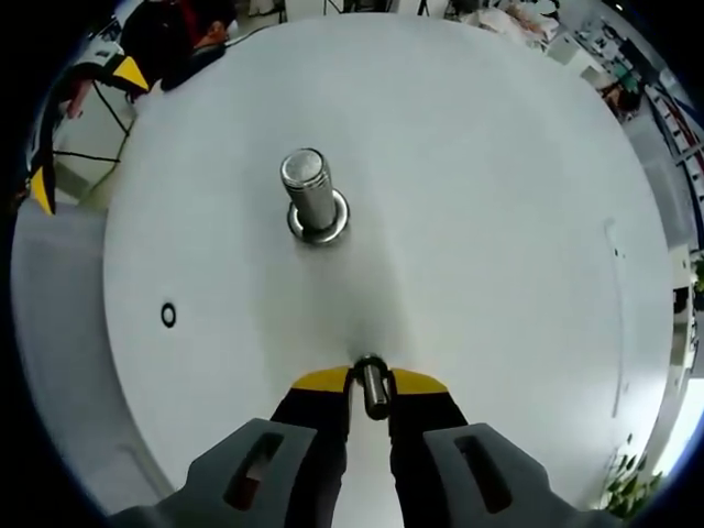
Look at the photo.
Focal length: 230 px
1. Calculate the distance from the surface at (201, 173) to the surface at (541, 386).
33.9 cm
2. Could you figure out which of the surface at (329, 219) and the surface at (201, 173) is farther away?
The surface at (201, 173)
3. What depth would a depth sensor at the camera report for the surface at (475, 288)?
14.4 cm
